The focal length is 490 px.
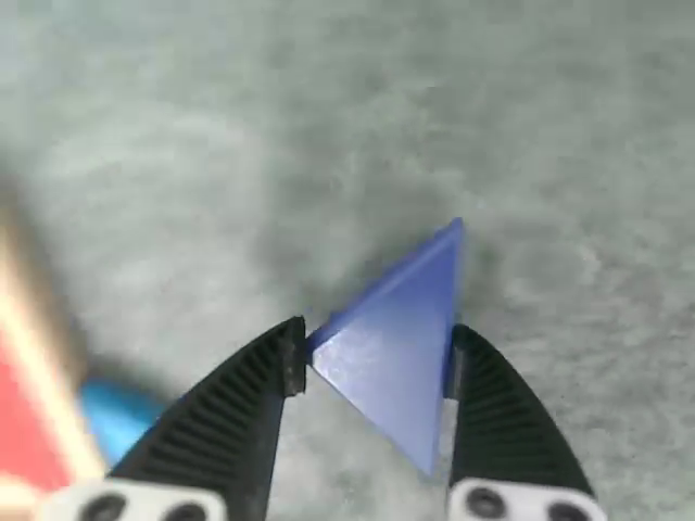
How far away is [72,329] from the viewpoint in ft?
0.44

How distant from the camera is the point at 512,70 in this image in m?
0.10

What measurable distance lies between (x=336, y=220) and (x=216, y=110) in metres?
0.04

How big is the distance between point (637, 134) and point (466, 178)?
3.7 centimetres

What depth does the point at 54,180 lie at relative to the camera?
0.385 ft

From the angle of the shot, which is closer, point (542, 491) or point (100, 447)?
point (542, 491)

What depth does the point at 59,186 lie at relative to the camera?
118 millimetres

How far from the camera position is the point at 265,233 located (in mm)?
120

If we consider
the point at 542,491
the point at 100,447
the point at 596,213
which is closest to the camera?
the point at 542,491

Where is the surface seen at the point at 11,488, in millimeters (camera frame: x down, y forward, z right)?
(72, 153, -109)

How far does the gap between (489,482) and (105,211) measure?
10.4cm

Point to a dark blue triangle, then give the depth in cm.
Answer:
(396, 347), 11.8 cm

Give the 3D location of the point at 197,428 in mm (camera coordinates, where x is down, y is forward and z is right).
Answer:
(30, 89, -29)

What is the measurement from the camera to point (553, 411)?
0.14 m

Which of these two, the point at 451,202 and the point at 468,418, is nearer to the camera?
the point at 468,418

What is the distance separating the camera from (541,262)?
0.390 ft

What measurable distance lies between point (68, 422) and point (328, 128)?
0.340 feet

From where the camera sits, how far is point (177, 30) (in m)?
0.10
